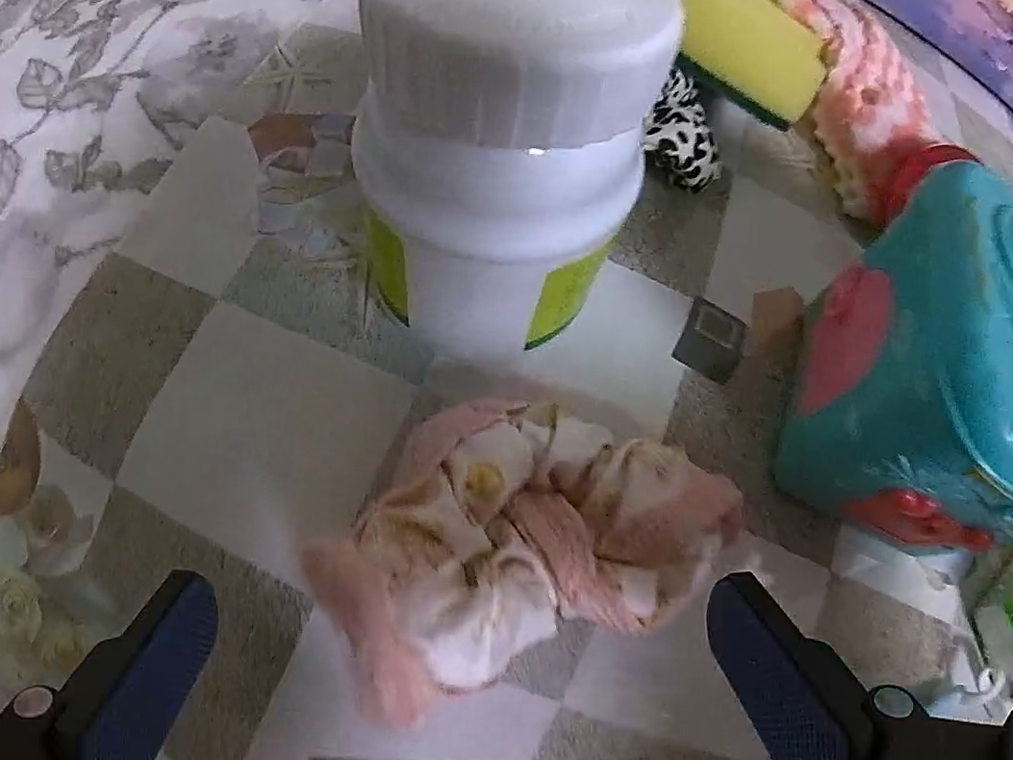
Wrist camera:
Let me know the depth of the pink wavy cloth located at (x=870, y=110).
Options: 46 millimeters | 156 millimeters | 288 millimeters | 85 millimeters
156 millimeters
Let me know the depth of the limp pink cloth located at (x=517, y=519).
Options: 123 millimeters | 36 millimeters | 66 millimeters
123 millimeters
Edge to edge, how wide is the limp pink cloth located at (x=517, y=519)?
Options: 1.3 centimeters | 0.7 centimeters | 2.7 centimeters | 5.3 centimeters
5.3 centimeters
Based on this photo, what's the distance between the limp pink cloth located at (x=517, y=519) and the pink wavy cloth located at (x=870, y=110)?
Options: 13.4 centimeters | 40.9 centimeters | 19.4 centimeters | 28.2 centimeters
19.4 centimeters
